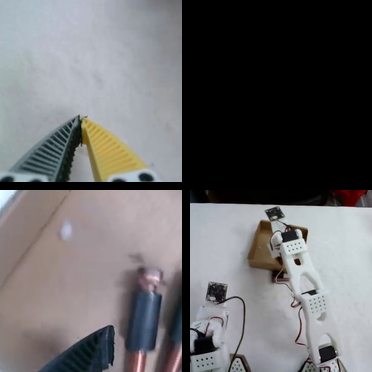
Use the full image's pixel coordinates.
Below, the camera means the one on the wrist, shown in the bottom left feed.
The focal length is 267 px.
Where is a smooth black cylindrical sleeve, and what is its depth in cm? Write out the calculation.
Pixel: (143, 320)
Endpoints: (139, 350), (148, 293)
Span in the image = √((148 − 139)² + (350 − 293)²) = 58 px
True span ≈ 3.6 cm
Distance = focal length × true span ÷ span in the image = 267 × 3.6 ÷ 58 = 16.6 cm
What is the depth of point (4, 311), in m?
0.179
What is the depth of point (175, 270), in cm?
17.7
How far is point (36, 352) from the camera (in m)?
0.172
